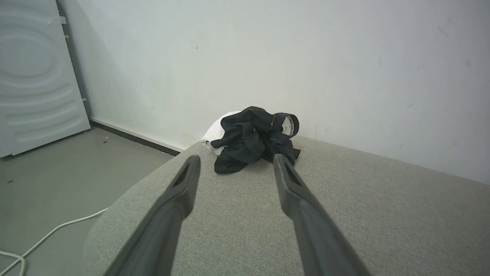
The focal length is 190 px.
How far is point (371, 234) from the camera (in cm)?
25.7
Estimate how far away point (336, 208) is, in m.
0.295
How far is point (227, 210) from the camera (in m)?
0.298
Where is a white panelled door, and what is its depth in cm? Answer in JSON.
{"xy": [34, 76], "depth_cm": 94.6}
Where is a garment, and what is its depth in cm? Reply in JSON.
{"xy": [255, 138], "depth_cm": 35.3}
